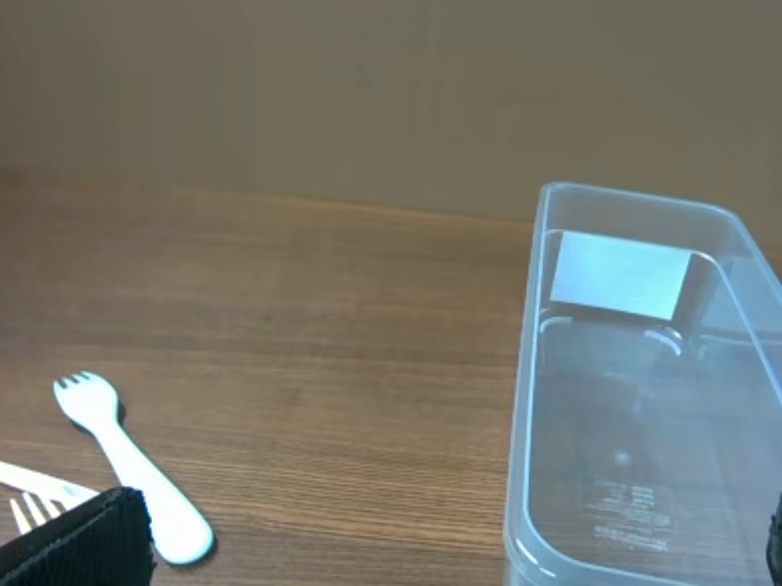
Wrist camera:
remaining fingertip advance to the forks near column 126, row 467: 0.17 metres
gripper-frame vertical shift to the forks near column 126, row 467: 0.14 metres down
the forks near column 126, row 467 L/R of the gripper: Left
